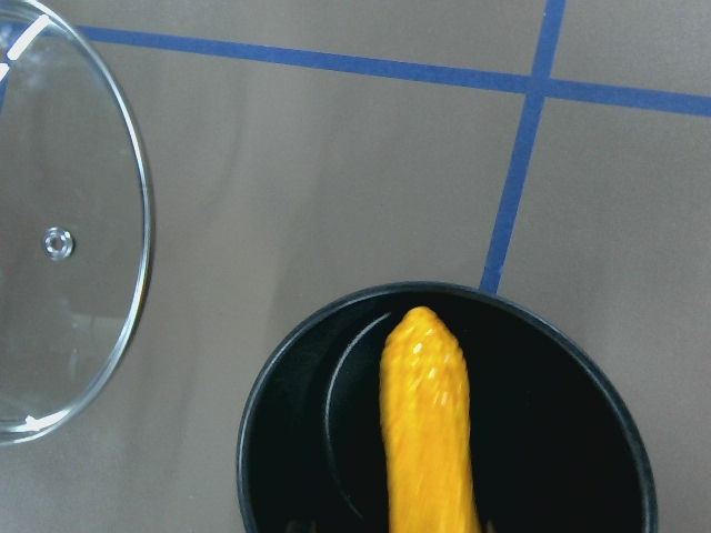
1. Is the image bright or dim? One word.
Dim
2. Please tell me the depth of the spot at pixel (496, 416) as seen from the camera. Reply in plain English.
The estimated depth of the spot at pixel (496, 416) from the camera is 282 mm.
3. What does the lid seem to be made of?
It seems to be made of clear glass with a metal rim.
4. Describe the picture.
A yellow, corn-like object sits in a round black pot, with a clear lid to the left on a grayish surface marked with blue lines.
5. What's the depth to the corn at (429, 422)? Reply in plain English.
The depth at the corn at (429, 422) is 225 mm.
